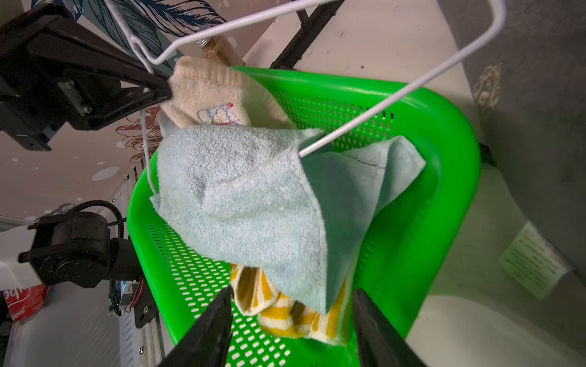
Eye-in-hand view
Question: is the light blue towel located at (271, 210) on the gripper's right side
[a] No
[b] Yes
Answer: a

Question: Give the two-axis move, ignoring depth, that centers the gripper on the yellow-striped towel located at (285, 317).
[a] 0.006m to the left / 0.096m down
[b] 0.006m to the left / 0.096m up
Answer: a

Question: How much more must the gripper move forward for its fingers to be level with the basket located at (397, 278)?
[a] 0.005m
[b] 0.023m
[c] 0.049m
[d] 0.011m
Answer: b

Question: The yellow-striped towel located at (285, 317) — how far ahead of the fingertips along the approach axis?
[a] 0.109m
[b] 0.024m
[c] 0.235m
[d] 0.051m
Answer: d

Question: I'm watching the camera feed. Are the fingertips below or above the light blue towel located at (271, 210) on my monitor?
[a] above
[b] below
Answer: b

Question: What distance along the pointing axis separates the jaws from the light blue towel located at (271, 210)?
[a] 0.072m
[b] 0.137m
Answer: a

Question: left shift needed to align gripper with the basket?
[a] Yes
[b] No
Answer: b

